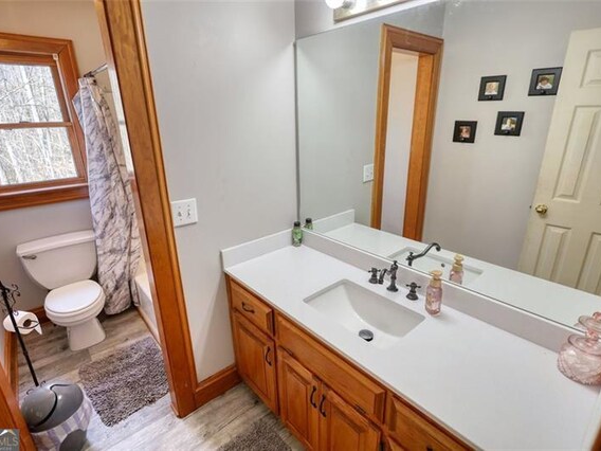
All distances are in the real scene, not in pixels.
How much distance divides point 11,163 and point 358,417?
2.93 metres

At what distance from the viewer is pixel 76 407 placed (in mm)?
1528

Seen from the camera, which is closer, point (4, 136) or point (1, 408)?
point (1, 408)

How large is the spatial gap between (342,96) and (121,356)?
2.29 meters

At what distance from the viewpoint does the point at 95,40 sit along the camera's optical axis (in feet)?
7.83

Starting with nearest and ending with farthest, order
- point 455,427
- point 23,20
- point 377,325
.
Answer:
point 455,427, point 377,325, point 23,20

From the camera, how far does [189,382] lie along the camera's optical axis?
1.72 m

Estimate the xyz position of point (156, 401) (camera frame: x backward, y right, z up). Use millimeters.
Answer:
(-1836, -862, -1049)

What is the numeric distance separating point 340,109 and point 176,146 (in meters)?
0.94

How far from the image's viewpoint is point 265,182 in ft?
5.75

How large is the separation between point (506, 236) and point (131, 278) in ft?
8.84

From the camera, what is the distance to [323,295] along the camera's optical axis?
150cm

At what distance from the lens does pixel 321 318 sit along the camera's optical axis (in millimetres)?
1261

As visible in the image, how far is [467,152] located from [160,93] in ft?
4.25

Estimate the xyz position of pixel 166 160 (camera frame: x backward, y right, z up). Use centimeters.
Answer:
(-137, -60, 29)

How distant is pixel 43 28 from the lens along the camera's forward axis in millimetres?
2178

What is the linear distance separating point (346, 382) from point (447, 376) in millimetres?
330

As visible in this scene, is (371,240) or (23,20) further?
(23,20)

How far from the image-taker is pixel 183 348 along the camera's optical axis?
5.39 ft

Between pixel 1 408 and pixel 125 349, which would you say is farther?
pixel 125 349

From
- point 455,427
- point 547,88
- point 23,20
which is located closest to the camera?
point 455,427

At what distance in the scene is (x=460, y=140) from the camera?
129 cm

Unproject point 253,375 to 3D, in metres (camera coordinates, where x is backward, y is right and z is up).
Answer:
(-1.74, -0.27, -0.84)
